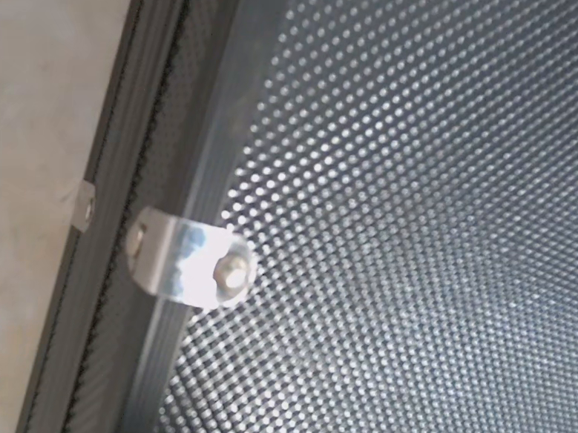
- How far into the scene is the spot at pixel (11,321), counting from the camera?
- The depth is 4.3 in.
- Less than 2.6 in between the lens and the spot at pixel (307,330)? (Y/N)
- N
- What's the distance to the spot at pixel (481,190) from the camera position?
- 4.0 in, roughly.
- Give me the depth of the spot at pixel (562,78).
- 4.2 in, roughly.
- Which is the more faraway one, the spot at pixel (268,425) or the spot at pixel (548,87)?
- The spot at pixel (548,87) is further.
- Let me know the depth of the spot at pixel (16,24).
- Estimated at 3.9 in.
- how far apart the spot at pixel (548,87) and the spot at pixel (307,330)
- Close to 2.4 in.
